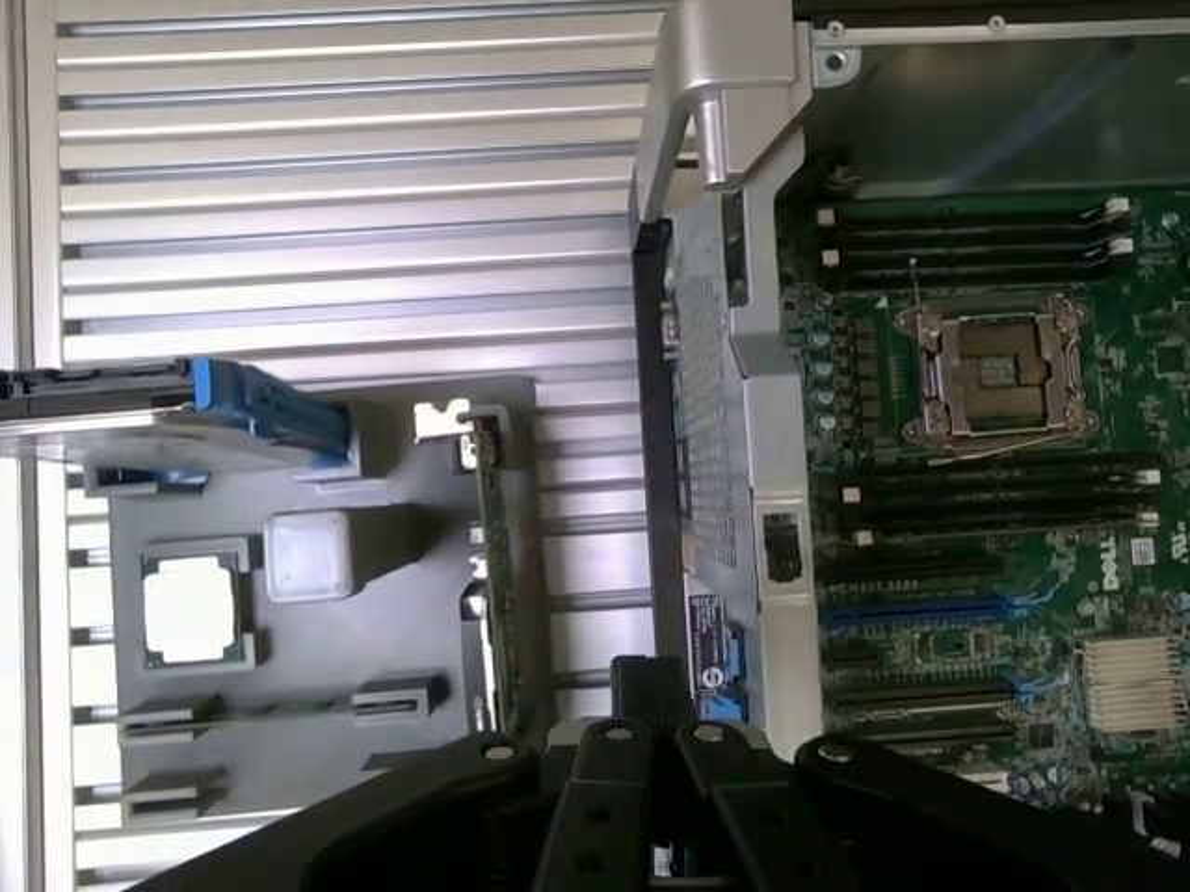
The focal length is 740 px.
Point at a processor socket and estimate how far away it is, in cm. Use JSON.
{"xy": [1001, 372], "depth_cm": 36.4}
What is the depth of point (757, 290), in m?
0.228
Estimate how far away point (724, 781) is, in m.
0.099
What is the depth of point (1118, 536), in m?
0.365
